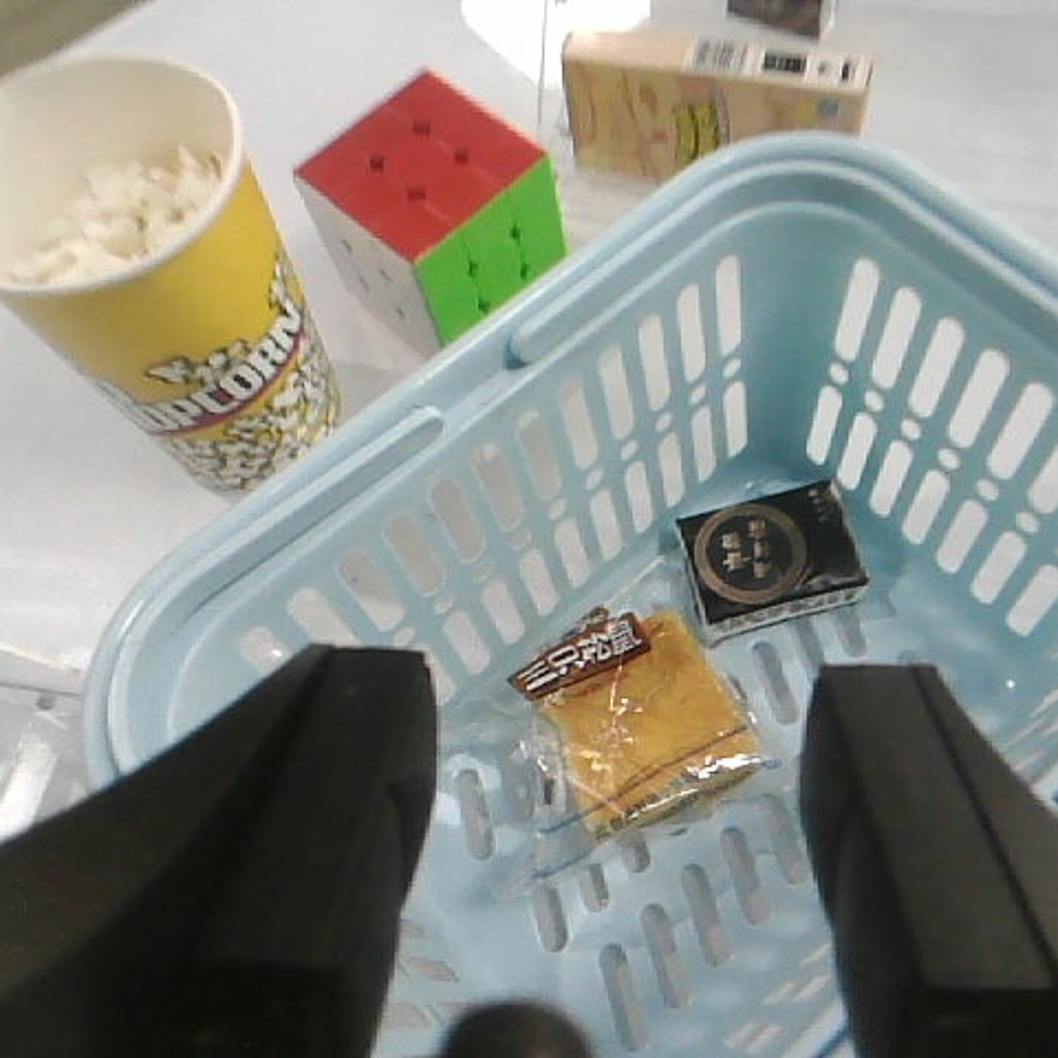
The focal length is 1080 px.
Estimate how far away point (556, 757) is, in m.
0.415
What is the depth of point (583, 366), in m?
0.379
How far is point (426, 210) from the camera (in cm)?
50.4
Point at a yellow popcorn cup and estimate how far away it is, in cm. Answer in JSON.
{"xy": [199, 340], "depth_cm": 43.6}
